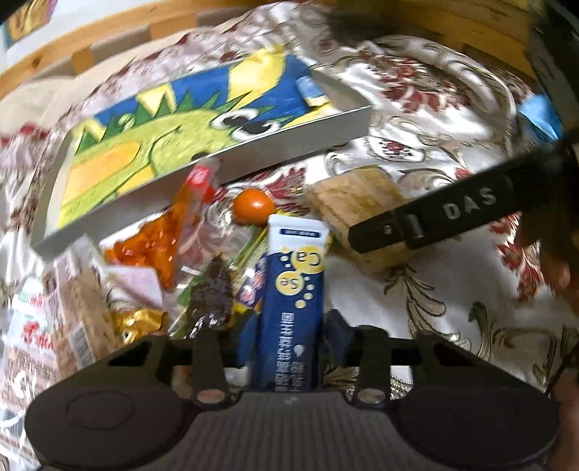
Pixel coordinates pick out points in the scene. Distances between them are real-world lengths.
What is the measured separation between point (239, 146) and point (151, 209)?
90mm

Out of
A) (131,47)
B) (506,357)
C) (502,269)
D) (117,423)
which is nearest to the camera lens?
(117,423)

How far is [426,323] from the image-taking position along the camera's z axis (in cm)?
15.4

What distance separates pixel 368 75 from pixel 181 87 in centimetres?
29.2

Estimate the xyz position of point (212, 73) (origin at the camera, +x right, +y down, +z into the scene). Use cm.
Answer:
(-12.1, -25.5, 36.4)

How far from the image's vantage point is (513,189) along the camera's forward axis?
72mm

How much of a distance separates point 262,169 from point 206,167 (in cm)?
8.2

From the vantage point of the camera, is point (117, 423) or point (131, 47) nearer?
point (117, 423)

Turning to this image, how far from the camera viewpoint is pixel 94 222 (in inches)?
7.28

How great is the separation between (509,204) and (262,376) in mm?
140

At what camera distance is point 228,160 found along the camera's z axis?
21.3cm

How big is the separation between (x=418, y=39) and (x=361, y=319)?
43.5 cm

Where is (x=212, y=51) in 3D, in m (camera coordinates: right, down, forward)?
(-0.153, -0.371, 0.441)

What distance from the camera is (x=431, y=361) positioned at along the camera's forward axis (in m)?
0.068

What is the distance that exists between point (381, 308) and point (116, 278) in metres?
0.172

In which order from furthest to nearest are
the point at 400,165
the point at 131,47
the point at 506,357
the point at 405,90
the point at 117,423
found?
the point at 131,47 > the point at 405,90 > the point at 400,165 > the point at 506,357 > the point at 117,423

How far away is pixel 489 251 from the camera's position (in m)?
0.183

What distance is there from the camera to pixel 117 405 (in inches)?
1.78

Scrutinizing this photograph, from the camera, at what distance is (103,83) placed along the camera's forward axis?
1.231 ft

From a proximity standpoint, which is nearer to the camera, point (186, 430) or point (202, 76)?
point (186, 430)

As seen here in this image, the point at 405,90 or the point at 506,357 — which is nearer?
the point at 506,357

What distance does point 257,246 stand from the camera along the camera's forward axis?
19.9 centimetres

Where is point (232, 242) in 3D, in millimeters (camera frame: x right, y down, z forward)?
(-43, 5, 201)
